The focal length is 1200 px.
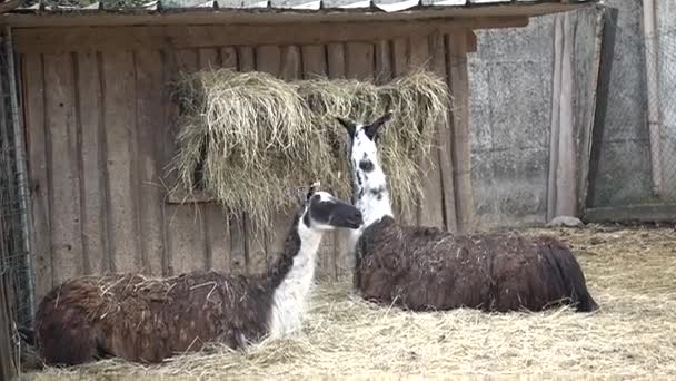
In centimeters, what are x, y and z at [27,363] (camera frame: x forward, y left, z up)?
(700, 182, -101)

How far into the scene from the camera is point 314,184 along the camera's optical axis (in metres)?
7.77

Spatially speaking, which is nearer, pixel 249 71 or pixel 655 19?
pixel 249 71

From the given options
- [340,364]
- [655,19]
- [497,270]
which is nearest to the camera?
[340,364]

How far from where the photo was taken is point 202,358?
689cm

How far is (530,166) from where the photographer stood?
539 inches

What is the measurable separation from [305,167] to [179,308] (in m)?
2.01

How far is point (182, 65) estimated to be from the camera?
8.77m

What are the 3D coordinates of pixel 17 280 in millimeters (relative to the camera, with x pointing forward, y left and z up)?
(7684, 2059, -574)

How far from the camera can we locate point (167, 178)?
866 centimetres

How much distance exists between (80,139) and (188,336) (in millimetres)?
2171

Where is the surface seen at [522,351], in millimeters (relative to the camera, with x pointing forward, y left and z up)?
(6844, -1052, -918)

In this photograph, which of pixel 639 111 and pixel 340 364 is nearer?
pixel 340 364

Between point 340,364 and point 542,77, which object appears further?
point 542,77

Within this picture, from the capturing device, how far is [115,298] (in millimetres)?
7082

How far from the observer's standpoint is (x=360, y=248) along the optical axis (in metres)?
8.77

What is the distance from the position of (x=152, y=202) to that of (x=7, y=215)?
1319mm

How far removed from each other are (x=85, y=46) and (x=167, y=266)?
1.68 metres

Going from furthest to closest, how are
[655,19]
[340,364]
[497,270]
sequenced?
1. [655,19]
2. [497,270]
3. [340,364]

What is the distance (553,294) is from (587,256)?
3033 millimetres

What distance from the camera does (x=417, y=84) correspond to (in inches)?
355

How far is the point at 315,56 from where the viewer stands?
29.9ft

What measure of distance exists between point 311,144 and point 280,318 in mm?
1752
